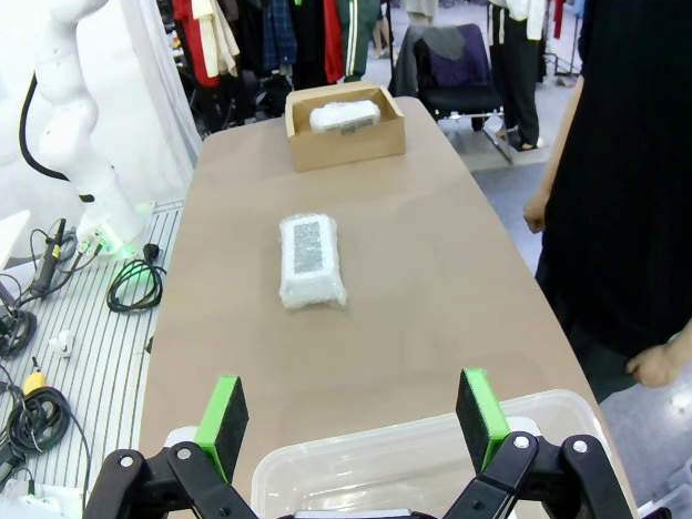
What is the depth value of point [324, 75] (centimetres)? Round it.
188
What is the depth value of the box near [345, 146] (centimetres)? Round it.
82
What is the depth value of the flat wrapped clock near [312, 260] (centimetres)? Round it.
58
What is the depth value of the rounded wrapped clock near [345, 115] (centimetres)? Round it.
84
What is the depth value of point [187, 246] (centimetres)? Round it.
72
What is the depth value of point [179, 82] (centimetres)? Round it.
207
